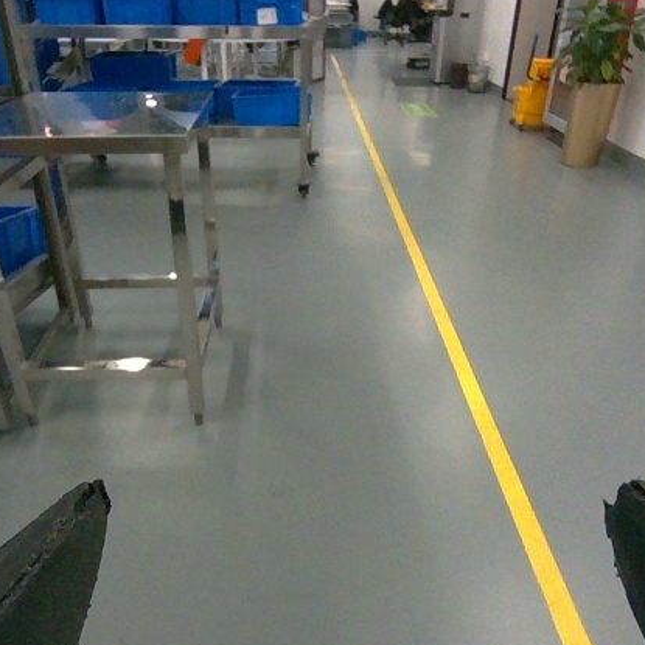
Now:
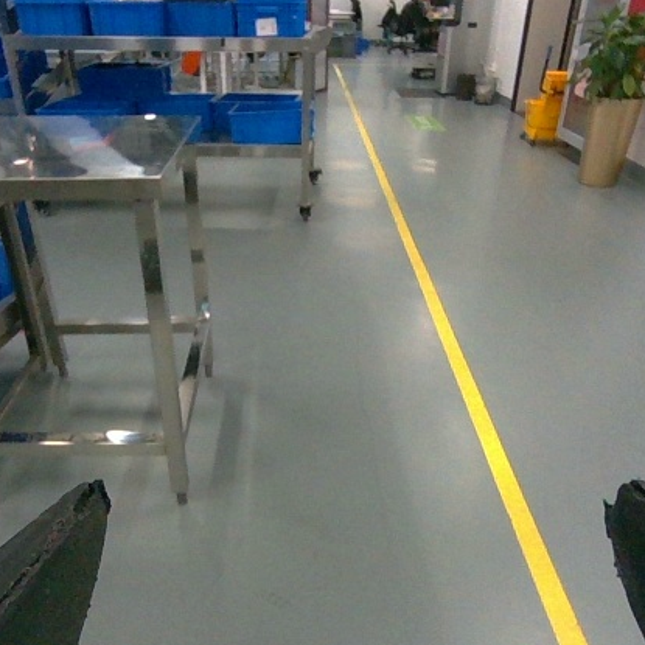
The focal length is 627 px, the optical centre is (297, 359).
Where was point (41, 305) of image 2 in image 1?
[70, 262]
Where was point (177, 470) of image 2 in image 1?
[196, 393]
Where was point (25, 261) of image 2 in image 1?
[57, 223]
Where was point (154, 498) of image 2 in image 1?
[175, 419]
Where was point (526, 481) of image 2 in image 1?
[496, 407]
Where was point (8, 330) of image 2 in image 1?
[41, 284]
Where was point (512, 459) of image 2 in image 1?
[485, 391]
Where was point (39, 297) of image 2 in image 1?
[68, 255]
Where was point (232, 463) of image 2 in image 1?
[241, 395]
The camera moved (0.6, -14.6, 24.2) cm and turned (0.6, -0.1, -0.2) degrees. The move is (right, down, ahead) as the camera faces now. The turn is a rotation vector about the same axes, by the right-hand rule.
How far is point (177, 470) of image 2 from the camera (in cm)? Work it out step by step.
Match in image 1: (196, 393)
Lens distortion: small
With the camera's turn undone = (196, 393) rotated by (-0.6, 0.1, 0.2) degrees = (197, 399)
Shift in y = 399 - 470 = -71 px
Pixels from centre = 399 - 359 = 40 px
Depth = (focal length * move down - pixels from centre * move ahead) / shift = (627 * (-14.6) - 40 * 24.2) / (-71) = (-9154.2 - 968) / (-71) = -10122.2 / (-71) = 142.6 cm
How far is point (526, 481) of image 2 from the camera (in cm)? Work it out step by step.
Match in image 1: (496, 407)
Lens distortion: small
With the camera's turn undone = (496, 407) rotated by (-0.6, 0.1, 0.2) degrees = (497, 414)
Shift in y = 414 - 481 = -67 px
Pixels from centre = 414 - 359 = 55 px
Depth = (focal length * move down - pixels from centre * move ahead) / shift = (627 * (-14.6) - 55 * 24.2) / (-67) = (-9154.2 - 1331) / (-67) = -10485.2 / (-67) = 156.5 cm
